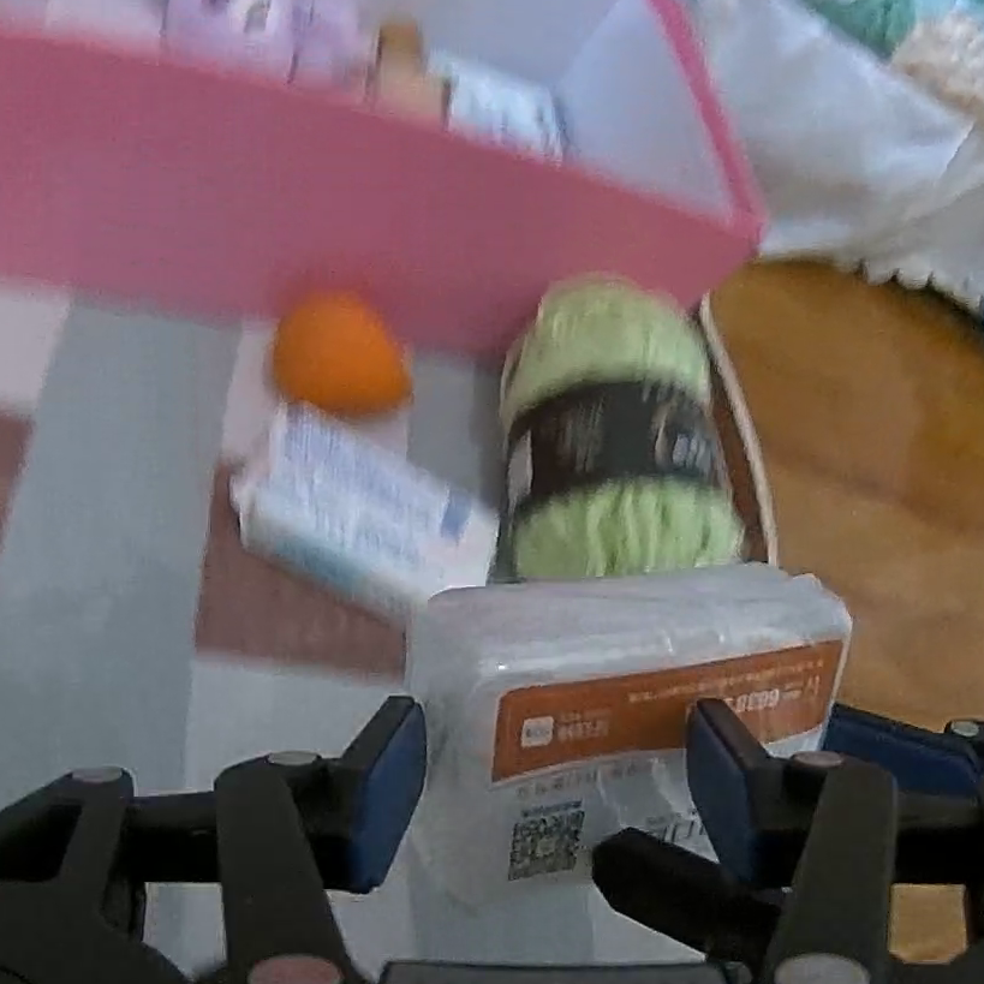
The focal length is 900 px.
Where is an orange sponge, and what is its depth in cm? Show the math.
Position in the image: (339, 362)
Endpoints: (272, 355), (404, 355)
Apparent size = 404 − 272 = 132 px
Real size ≈ 4.5 cm
Depth = focal length × real size / apparent size = 900 × 4.5 / 132 = 30.7 cm
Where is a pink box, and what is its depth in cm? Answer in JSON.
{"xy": [119, 166], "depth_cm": 22.7}
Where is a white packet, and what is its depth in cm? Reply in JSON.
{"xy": [559, 692], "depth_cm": 13.8}
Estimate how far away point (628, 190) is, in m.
0.276
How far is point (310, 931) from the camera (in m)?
0.067
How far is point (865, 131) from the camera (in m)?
0.438
